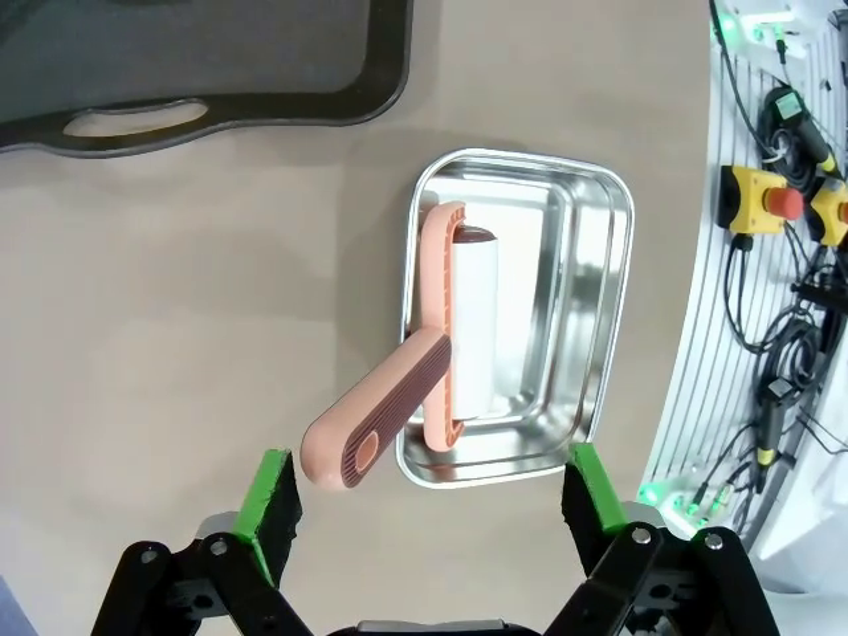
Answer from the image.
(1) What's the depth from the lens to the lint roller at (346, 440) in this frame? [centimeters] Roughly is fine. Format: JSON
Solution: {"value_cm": 14}
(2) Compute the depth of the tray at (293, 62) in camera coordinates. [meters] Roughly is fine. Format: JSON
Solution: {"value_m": 0.22}
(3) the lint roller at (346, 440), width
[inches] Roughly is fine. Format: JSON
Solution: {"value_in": 1}
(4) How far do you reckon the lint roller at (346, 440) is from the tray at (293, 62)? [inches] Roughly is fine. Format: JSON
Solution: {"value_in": 8}
